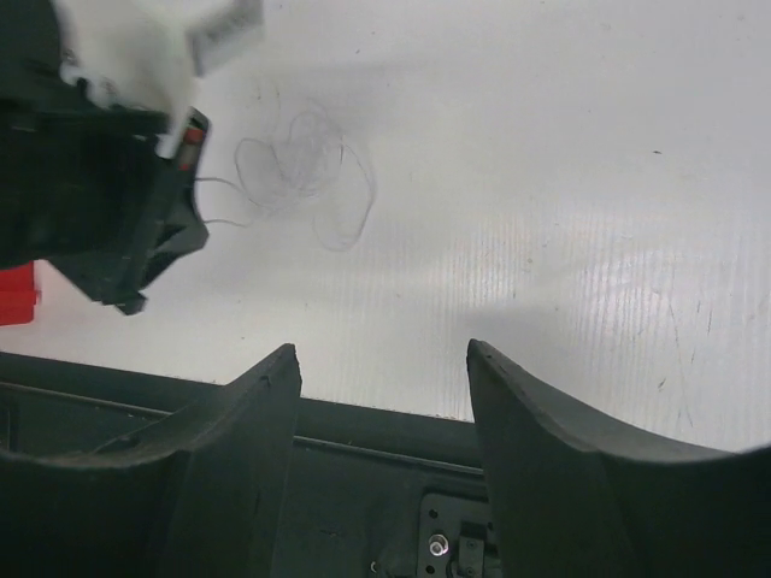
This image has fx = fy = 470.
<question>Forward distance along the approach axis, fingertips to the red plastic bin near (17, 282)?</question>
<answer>about 20.0 cm</answer>
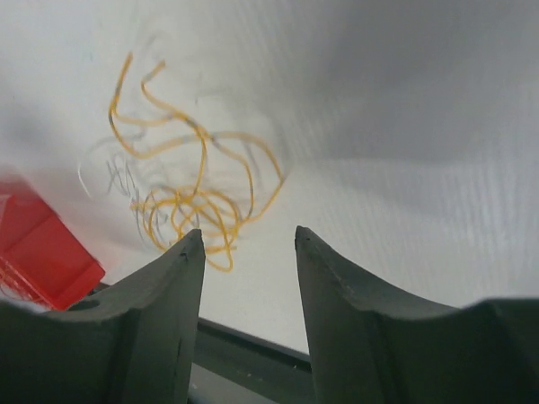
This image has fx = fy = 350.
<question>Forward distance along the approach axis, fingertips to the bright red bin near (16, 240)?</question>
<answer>about 14.1 cm</answer>
